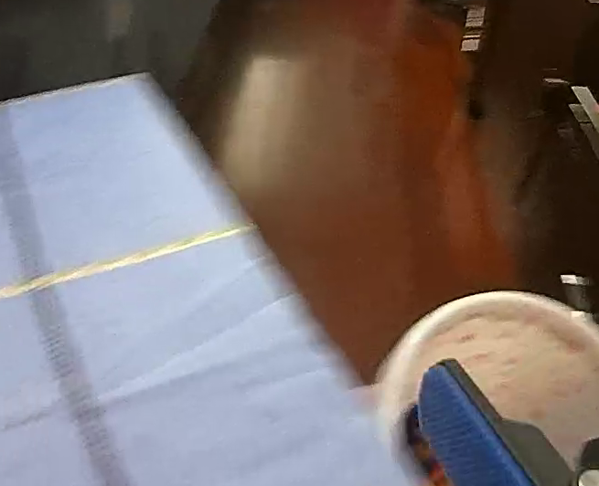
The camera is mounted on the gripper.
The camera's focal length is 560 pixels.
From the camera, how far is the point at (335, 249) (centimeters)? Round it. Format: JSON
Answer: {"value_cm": 100}
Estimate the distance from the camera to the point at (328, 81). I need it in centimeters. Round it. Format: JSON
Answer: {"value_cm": 138}
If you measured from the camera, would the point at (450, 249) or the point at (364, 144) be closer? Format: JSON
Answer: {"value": "point at (450, 249)"}
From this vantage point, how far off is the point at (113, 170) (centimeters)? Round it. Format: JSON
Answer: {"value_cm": 30}
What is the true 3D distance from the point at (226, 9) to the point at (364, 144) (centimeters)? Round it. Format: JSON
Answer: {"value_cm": 68}
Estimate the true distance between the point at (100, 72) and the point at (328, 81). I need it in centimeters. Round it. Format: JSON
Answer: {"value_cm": 99}
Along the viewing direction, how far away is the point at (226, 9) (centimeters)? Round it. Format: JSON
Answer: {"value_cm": 156}
